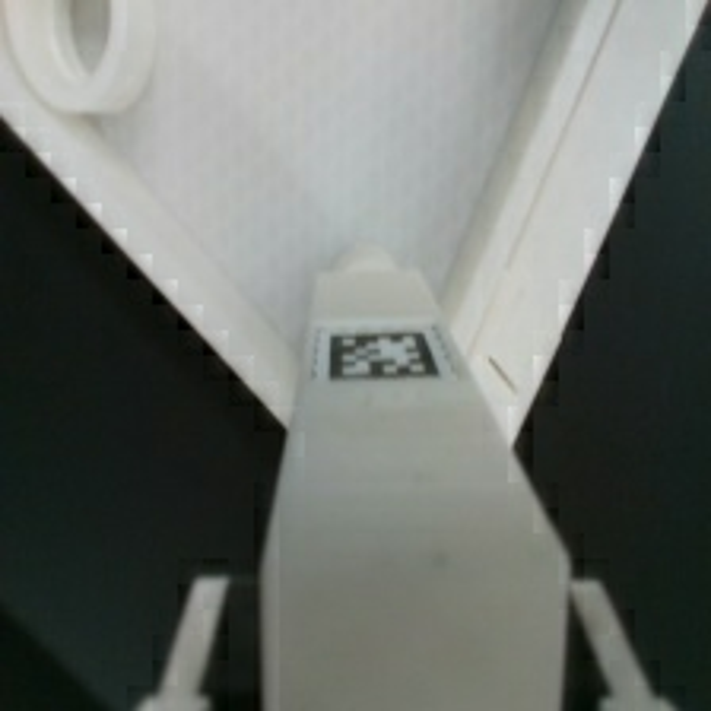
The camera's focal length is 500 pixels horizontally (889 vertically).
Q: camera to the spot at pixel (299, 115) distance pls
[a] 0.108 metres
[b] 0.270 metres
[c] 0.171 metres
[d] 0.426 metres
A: c
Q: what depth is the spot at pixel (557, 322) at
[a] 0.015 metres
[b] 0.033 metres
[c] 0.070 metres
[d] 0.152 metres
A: d
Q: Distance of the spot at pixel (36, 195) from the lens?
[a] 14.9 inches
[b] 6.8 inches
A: b
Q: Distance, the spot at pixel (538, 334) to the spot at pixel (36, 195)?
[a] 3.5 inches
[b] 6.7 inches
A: b
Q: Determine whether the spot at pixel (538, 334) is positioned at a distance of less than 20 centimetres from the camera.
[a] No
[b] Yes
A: b
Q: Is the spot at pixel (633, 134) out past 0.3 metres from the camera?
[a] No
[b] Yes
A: a
